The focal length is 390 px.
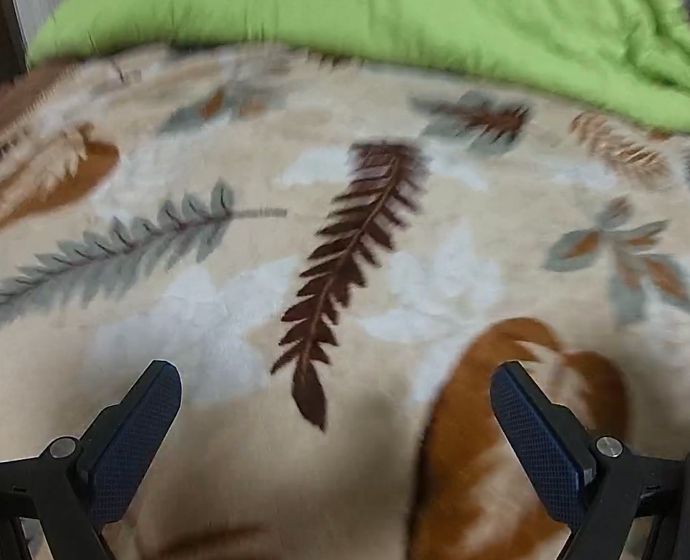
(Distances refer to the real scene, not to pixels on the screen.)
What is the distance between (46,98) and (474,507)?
0.569 m

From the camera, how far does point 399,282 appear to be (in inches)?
8.41

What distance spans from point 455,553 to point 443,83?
43.5 centimetres

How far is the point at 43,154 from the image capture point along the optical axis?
0.819 ft

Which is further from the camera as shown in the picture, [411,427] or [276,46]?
[276,46]

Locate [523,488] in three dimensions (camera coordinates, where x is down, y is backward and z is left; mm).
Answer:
(95, -142, -80)

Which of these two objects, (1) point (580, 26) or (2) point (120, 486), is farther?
(1) point (580, 26)

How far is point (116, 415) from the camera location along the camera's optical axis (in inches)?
3.15

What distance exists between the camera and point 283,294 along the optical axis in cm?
20.0

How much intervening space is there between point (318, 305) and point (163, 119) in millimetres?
237

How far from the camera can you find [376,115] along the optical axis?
0.326m

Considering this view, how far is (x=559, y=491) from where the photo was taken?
0.068 metres

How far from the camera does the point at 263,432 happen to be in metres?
0.153

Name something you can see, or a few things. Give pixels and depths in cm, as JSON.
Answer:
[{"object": "beige blanket", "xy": [226, 313], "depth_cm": 18.9}]

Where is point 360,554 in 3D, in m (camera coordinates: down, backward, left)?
(0.108, -0.124, -0.007)

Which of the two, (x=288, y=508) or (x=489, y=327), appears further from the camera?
(x=489, y=327)

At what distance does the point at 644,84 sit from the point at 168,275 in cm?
66.7

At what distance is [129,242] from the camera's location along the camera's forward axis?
0.708 ft
